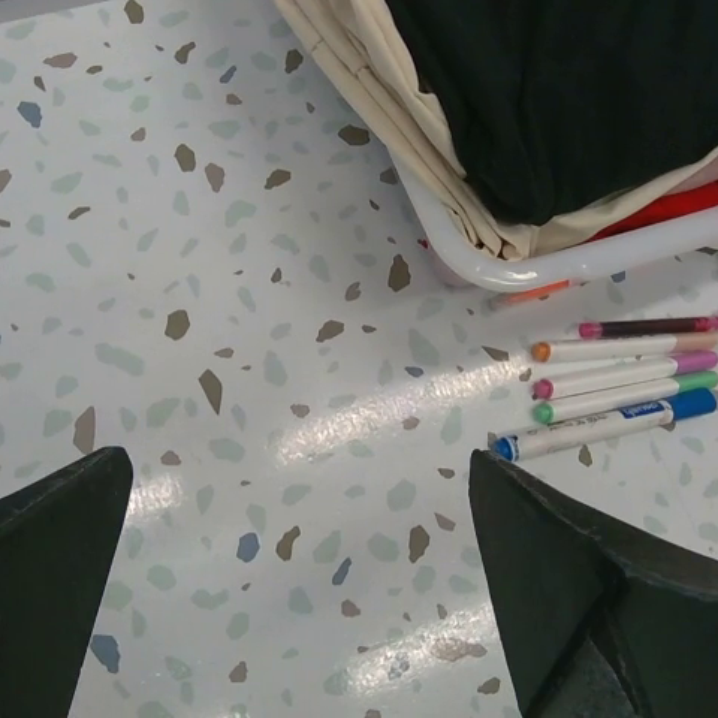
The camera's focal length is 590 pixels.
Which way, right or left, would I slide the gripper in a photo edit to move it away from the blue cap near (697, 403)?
left
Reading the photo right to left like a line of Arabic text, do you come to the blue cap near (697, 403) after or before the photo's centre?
before
